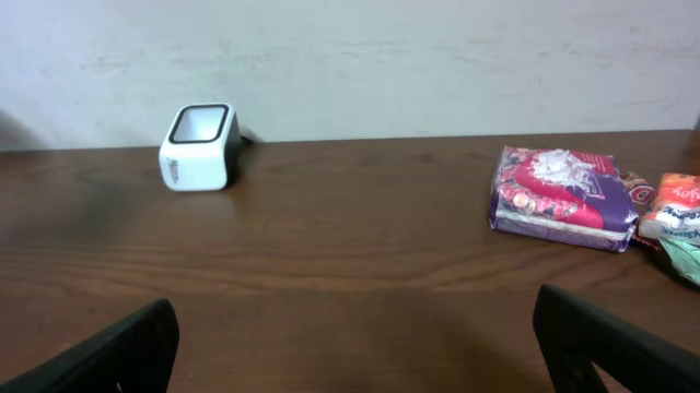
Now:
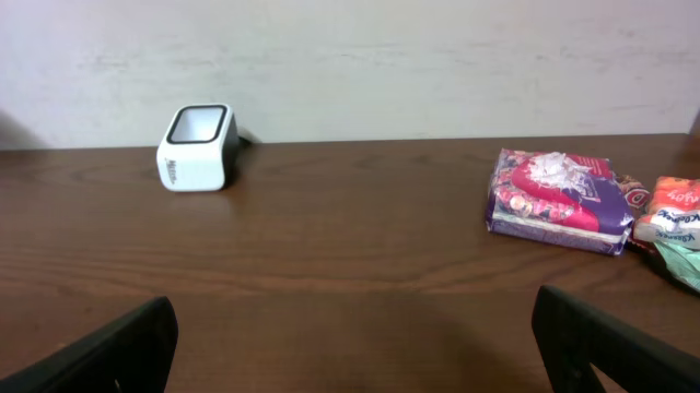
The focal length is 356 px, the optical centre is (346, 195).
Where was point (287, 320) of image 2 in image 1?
[290, 319]
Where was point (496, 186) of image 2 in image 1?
[499, 183]
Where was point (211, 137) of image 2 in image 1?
[213, 136]
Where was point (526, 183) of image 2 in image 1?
[529, 181]
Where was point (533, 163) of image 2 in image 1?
[536, 160]
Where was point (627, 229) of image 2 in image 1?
[631, 226]
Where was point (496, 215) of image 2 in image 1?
[499, 213]
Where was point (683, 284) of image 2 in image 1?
[688, 281]
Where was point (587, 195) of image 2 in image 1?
[591, 193]
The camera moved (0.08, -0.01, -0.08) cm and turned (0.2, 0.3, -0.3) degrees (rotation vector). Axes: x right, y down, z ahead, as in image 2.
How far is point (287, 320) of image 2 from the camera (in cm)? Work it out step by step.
In image 1: (290, 319)
Lens distortion: small
Corrected for the turn = (290, 319) rotated by (-0.2, -0.3, 0.3) degrees = (287, 320)
Parallax in x = 287 - 287 = 0 px, too small to triangulate
Depth by eye ≈ 29.6 cm
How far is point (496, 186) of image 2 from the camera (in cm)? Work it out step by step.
In image 1: (499, 183)
Lens distortion: small
Corrected for the turn = (499, 183) rotated by (-0.2, -0.3, 0.3) degrees = (497, 185)
Parallax in x = 497 - 496 = 1 px, too small to triangulate
Depth by eye ≈ 37.3 cm
